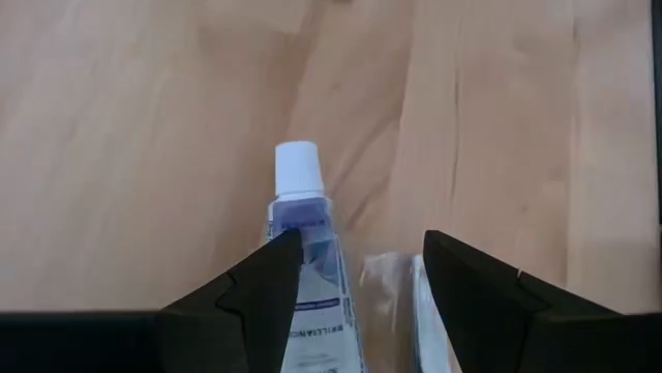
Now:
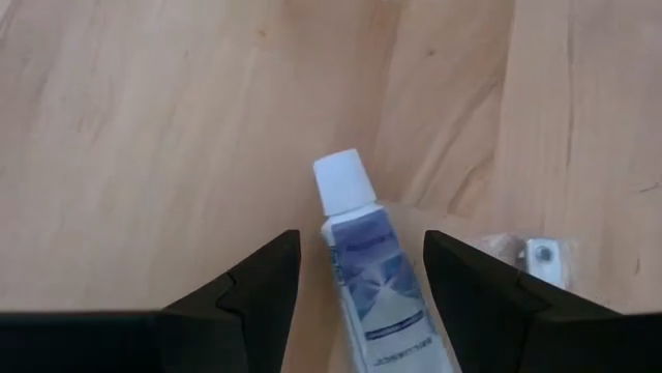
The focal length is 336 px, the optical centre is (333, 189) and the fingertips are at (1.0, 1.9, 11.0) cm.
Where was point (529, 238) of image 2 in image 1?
[415, 257]
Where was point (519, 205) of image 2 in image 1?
[410, 226]
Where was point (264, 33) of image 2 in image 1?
[178, 52]
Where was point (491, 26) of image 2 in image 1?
[391, 67]
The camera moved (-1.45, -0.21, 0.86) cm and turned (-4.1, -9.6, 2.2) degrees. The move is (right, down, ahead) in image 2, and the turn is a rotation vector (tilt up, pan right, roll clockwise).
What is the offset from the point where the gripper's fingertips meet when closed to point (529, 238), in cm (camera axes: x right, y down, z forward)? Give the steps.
Match in image 1: (415, 257)
Lens distortion: small
With the camera's turn undone = (415, 257) rotated by (4.1, 9.6, -2.2) degrees = (479, 231)
Parallax in x = 479 - 529 = -50 px
Pixels from centre = 479 - 333 = 146 px
Depth = (focal length × move right - pixels from centre × move ahead) / parallax = (336 × (-1.45) - 146 × 0.86) / (-50) = (-487.2 - 125.56) / (-50) = -612.76 / (-50) = 12.3 cm
Right of the camera = (x - centre x) × depth / focal length = (529 - 333) × 12.3 / 336 = 7.2 cm
Down from the camera = (y - centre y) × depth / focal length = (238 - 189) × 12.3 / 336 = 1.8 cm
Offset = (right, down, depth) - fingertips = (7.2, 1.8, 12.3) - (1.0, 1.9, 11.0) = (6.2, -0.1, 1.3) cm
Is that point where the fingertips would close? no
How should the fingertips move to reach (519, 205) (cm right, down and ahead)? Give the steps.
Match in image 1: (410, 226)
Lens distortion: small
With the camera's turn undone = (410, 226) rotated by (4.1, 9.6, -2.2) degrees = (473, 199)
Parallax in x = 473 - 519 = -46 px
Pixels from centre = 473 - 333 = 140 px
Depth = (focal length × move right - pixels from centre × move ahead) / parallax = (336 × (-1.45) - 140 × 0.86) / (-46) = (-487.2 - 120.4) / (-46) = -607.6 / (-46) = 13.2 cm
Right of the camera = (x - centre x) × depth / focal length = (519 - 333) × 13.2 / 336 = 7.3 cm
Down from the camera = (y - centre y) × depth / focal length = (205 - 189) × 13.2 / 336 = 0.6 cm
Offset = (right, down, depth) - fingertips = (7.3, 0.6, 13.2) - (1.0, 1.9, 11.0) = (6.3, -1.3, 2.2) cm
Is that point where the fingertips would close? no
